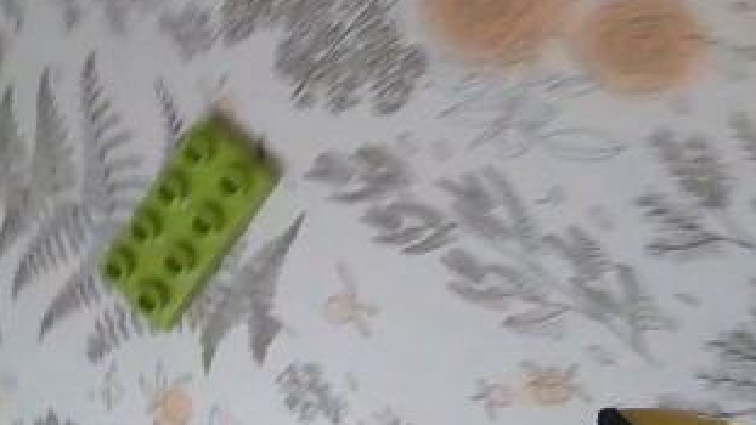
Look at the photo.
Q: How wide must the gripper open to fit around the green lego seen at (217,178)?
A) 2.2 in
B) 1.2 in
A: B
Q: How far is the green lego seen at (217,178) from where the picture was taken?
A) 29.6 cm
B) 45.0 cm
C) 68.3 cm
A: A
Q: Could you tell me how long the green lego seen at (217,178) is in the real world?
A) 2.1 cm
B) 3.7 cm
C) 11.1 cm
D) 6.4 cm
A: D
